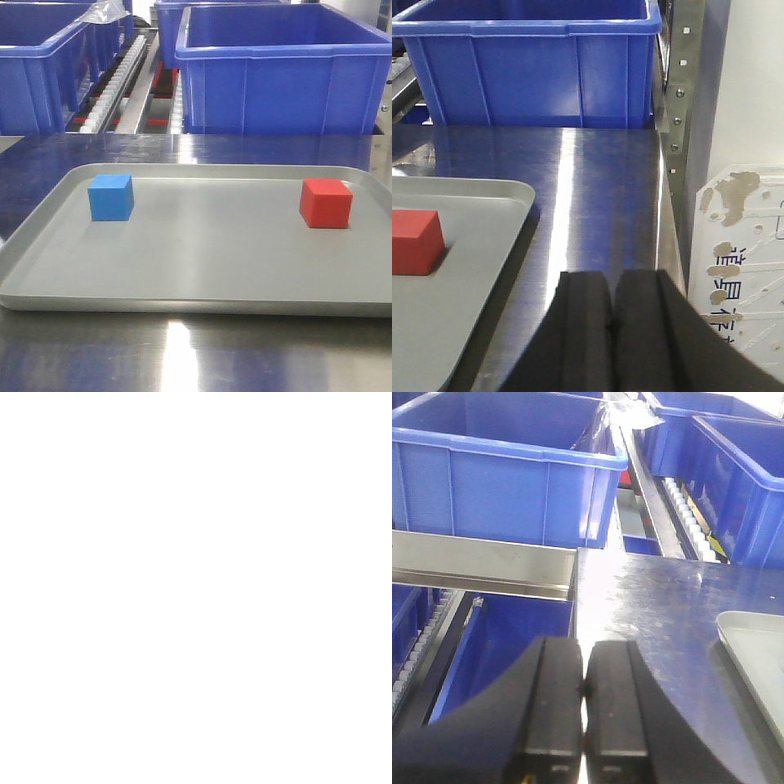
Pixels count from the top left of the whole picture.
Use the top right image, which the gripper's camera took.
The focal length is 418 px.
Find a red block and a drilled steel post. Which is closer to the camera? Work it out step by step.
Red block: pixel (406, 241), depth ≈ 30.2 cm
Drilled steel post: pixel (680, 100), depth ≈ 69.3 cm
Depths: 30.2 < 69.3
Closer to the camera: red block
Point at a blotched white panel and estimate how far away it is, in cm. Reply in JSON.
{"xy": [771, 260], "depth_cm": 92.5}
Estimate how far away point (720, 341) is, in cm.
8.7
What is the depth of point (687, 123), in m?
0.721
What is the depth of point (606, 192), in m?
0.429
